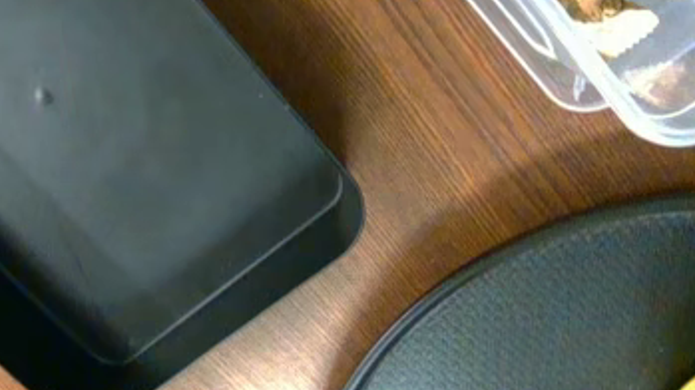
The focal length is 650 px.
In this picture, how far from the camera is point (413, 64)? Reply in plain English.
Roughly 29.1 cm.
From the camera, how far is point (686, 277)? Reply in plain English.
31.9 cm or so.
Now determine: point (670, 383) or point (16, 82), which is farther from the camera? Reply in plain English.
The farther one is point (670, 383).
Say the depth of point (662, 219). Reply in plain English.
Somewhere near 30.9 cm.
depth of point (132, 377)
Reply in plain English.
I'd say 32.8 cm.
